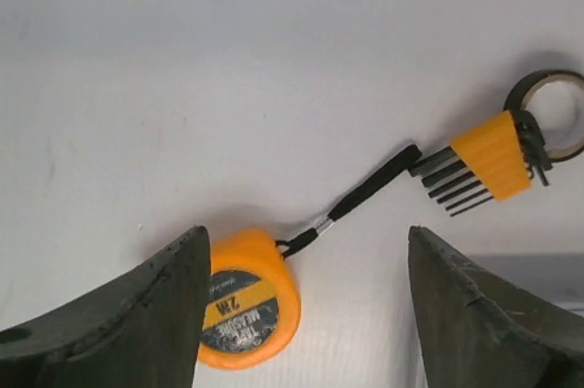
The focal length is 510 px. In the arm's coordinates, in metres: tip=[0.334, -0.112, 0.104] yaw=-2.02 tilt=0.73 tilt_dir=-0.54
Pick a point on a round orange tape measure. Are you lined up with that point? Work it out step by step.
Round orange tape measure: at (245, 315)
Spot straight below the gripper: (294, 189)
Error right in the image ~ -0.024 m
Error up in the image ~ -0.054 m
Image right, in the arm's axes = (cos(yaw), sin(yaw)) = (cos(-2.02), sin(-2.02)) = (-0.434, -0.901)
Image up, in the arm's axes = (-sin(yaw), cos(yaw)) = (0.901, -0.434)
Move = error right * image right + error up * image up = -0.024 * (-0.434, -0.901) + (-0.054) * (0.901, -0.434) = (-0.038, 0.045) m
New position = tip + move = (0.334, -0.112) + (-0.038, 0.045) = (0.296, -0.067) m
Length of the move = sqrt((-0.038)**2 + 0.045**2) = 0.059 m
Lined up (within 0.02 m)? 0.059 >= 0.02, so no
